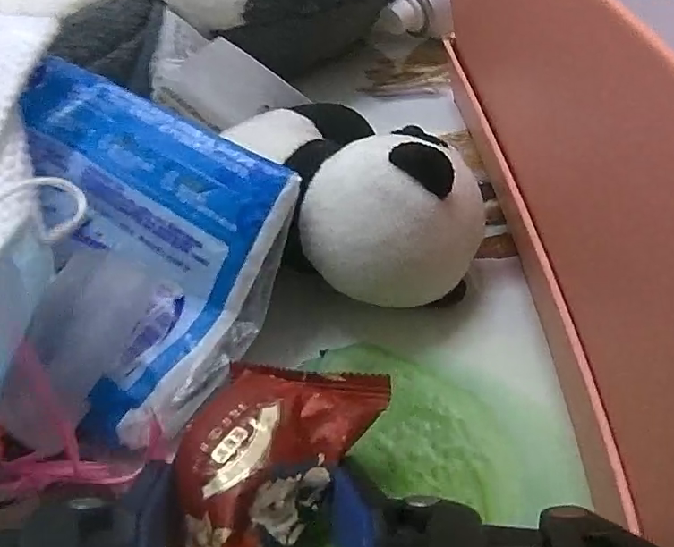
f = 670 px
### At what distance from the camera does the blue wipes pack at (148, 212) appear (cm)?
Close to 19.7 centimetres.

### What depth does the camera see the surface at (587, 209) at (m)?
The camera is 0.146 metres from the surface at (587, 209).

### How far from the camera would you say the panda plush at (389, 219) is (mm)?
About 186 millimetres from the camera.

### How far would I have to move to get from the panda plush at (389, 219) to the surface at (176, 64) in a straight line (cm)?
It's about 11.5 centimetres.

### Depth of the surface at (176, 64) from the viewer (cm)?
The depth is 24.3 centimetres.

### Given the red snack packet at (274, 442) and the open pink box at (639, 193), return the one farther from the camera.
The red snack packet, it's more distant.

